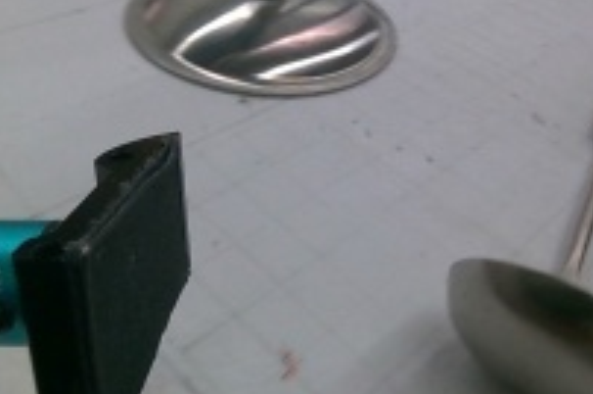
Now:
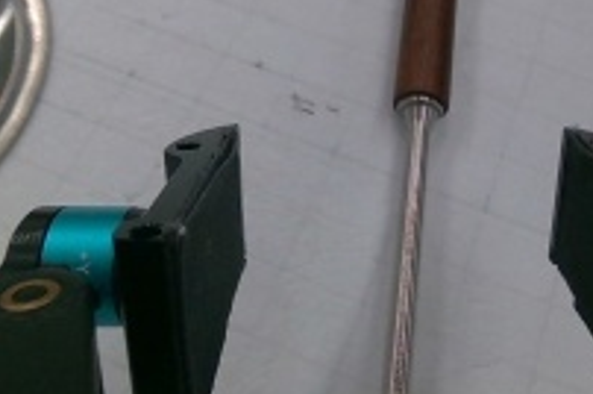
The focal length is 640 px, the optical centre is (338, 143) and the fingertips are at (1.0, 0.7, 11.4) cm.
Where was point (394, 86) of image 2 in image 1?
out of view
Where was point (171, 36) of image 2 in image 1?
[465, 68]
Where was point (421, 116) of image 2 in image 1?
out of view
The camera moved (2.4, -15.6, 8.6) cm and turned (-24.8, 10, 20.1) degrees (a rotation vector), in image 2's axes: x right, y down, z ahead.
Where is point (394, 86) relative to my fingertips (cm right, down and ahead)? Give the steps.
Same point in image 1: out of view, so can't triangulate
Depth by eye: about 19.5 cm
Right of the camera = (x - centre x) * depth / focal length = (394 - 338) * 19.5 / 640 = 1.7 cm
Down from the camera = (y - centre y) * depth / focal length = (86 - 143) * 19.5 / 640 = -1.7 cm
From the fingertips = (right, down, depth) - fingertips = (1.7, -1.7, 19.5) - (1.0, 0.7, 11.4) = (0.7, -2.4, 8.1) cm
Between the fingers? no
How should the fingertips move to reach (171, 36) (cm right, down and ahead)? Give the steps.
Same point in image 1: (465, 68)
Lens distortion: small
Without the rotation = (465, 68) rotated by (24.8, -10, -20.1) degrees = (271, -267)
Shift in y = -267 - 36 = -303 px
Pixels from centre = -267 - 143 = -410 px
Depth = (focal length * move down - pixels from centre * move ahead) / shift = (640 * (-15.6) - (-410) * 8.6) / (-303) = (-9984 - (-3526)) / (-303) = -6458 / (-303) = 21.3 cm
Right of the camera = (x - centre x) * depth / focal length = (171 - 338) * 21.3 / 640 = -5.6 cm
Down from the camera = (y - centre y) * depth / focal length = (36 - 143) * 21.3 / 640 = -3.6 cm
From the fingertips = (right, down, depth) - fingertips = (-5.6, -3.6, 21.3) - (1.0, 0.7, 11.4) = (-6.6, -4.3, 9.9) cm
Between the fingers? no
